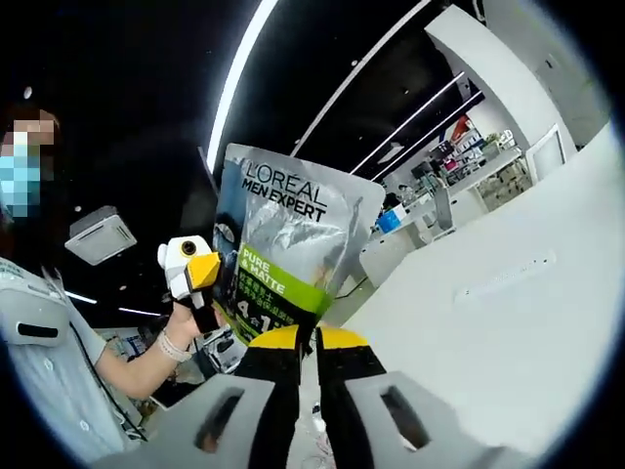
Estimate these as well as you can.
- whats closer to the camera the silver pouch located at column 283, row 244 or pixel column 213, row 124
Tell me briefly.
- the silver pouch located at column 283, row 244
- Between pixel column 213, row 80 and pixel column 407, row 82, what's closest to the camera? Tell me briefly.
- Closer: pixel column 213, row 80
- From the camera's point of view, is pixel column 450, row 205 or pixel column 406, row 284 farther away? Answer in a sentence.
- Pixel column 450, row 205 is the farther one.
- Where along the depth axis is pixel column 337, row 371, counting from the camera? (in cm) Answer in a sentence.
- I'd estimate 6.5 cm.
- How far from the camera would you say pixel column 312, row 361 is? (in cm) Tell me briefly.
- Looks like 57.1 cm.
